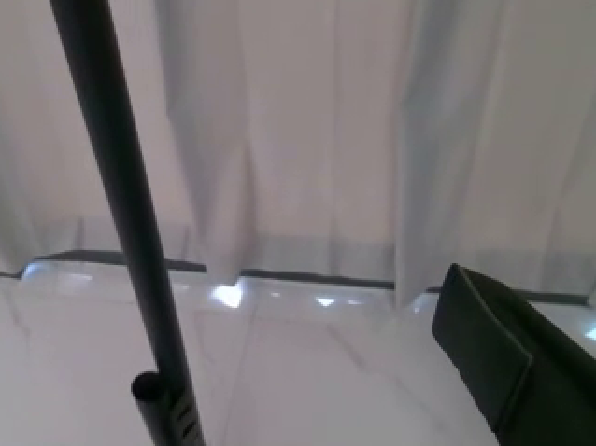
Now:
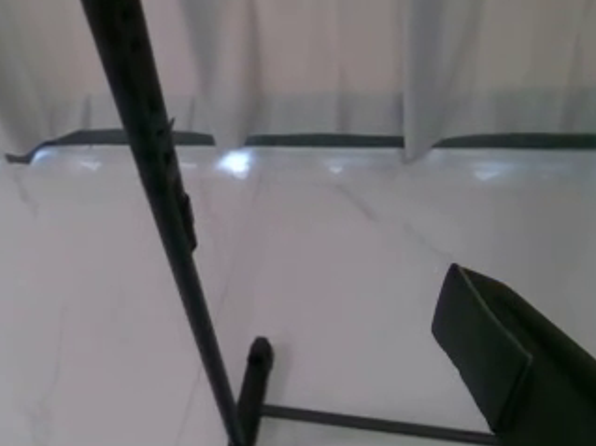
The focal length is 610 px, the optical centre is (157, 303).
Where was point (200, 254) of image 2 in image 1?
[196, 399]
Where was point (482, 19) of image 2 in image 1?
[470, 189]
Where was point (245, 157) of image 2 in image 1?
[238, 289]
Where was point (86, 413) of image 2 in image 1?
out of view
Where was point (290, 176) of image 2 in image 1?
[282, 313]
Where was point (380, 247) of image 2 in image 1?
[371, 401]
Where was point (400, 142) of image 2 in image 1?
[390, 286]
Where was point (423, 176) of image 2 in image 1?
[412, 324]
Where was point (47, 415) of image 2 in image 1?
out of view
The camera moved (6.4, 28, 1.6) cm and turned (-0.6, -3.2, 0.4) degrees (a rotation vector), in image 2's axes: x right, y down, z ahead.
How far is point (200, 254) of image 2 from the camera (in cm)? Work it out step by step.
Match in image 1: (196, 399)
Lens distortion: small
Corrected for the turn = (196, 399) rotated by (0.6, 3.2, -0.4) degrees = (231, 393)
Shift in y = 393 - 254 = 139 px
Pixels from centre = 393 - 303 = 90 px
Depth = (focal length · move down - pixels from centre · move ahead) / shift = (610 · 28 - 90 · 1.6) / 139 = (17080 - 144) / 139 = 16936 / 139 = 121.8 cm
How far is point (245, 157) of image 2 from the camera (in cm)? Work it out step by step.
Match in image 1: (238, 289)
Lens distortion: small
Corrected for the turn = (238, 289) rotated by (0.6, 3.2, -0.4) degrees = (273, 282)
Shift in y = 282 - 157 = 125 px
Pixels from centre = 282 - 303 = -21 px
Depth = (focal length · move down - pixels from centre · move ahead) / shift = (610 · 28 - (-21) · 1.6) / 125 = (17080 - (-33.6)) / 125 = 17113.6 / 125 = 136.9 cm
